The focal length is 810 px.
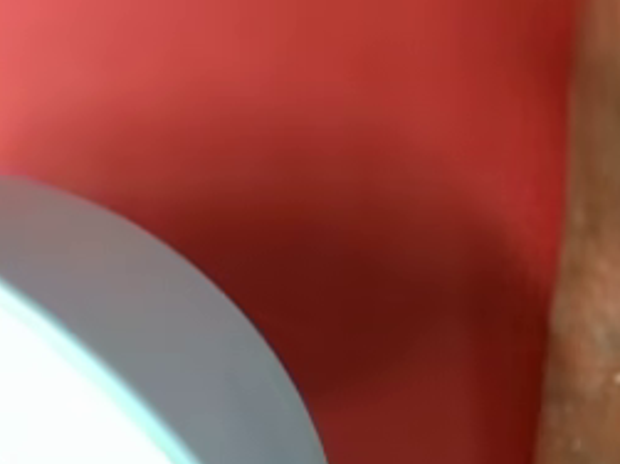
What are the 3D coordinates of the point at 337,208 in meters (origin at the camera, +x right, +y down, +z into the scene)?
(0.006, -0.005, 0.172)

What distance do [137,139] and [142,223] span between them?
17 mm

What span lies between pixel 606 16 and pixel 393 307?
0.073 m

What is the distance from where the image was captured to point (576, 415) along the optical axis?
0.540 feet

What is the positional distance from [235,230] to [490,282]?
0.058 meters

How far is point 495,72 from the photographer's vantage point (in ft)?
0.555

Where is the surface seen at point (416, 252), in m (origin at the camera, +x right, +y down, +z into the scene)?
(0.023, 0.005, 0.175)

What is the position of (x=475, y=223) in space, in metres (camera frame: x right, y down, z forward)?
(0.036, -0.002, 0.175)

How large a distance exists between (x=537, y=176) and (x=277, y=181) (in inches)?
2.21

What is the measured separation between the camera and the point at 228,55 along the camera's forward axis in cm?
16.4

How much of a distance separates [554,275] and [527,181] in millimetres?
23

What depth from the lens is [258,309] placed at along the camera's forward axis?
174 millimetres

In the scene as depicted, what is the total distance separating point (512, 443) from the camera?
0.187 m

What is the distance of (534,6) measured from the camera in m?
0.167

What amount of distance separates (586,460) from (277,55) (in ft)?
0.355

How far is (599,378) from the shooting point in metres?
0.160

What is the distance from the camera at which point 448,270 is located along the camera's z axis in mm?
177

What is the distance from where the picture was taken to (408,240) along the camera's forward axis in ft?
0.573
